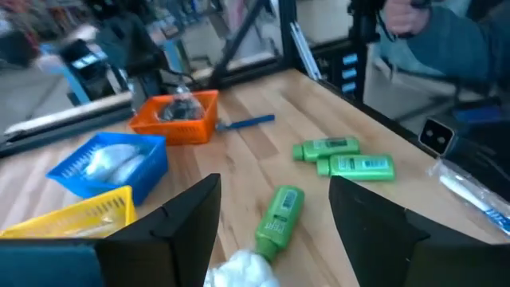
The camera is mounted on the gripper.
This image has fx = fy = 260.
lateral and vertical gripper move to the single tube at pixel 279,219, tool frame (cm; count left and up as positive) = -1.5, -12.6
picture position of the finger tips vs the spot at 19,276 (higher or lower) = higher
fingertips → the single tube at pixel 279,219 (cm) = 20.0
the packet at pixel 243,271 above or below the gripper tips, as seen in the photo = below
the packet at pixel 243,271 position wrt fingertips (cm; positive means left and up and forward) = 2.4, -15.0, 10.1
